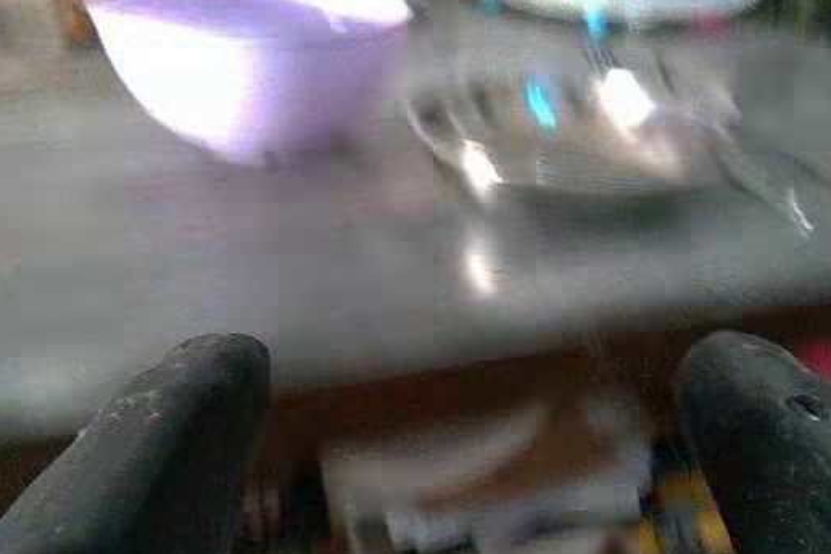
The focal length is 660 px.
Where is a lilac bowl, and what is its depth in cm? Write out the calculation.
Pixel: (260, 62)
Edge pixels: (124, 83), (402, 43)
Span in pixels = √((402 - 124)² + (83 - 43)²) = 281 px
Actual span ≈ 10.5 cm
Distance from the camera = focal length × actual span / span in pixels = 660 × 10.5 / 281 = 24.7 cm
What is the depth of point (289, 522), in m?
0.880
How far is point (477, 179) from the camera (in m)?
0.225
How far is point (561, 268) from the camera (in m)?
0.216
